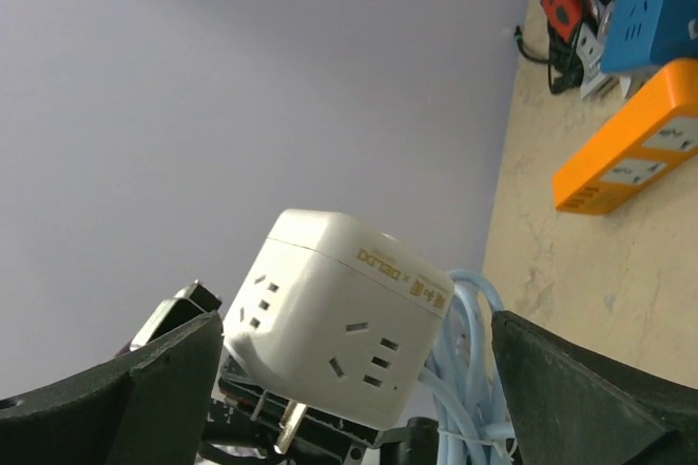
> Determine where the white DELIXI cube socket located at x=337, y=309 lies with respect to the gripper's fingertips, reporting x, y, z in centimeters with camera axes x right, y down, z forward.
[-0.6, -0.4, -0.8]
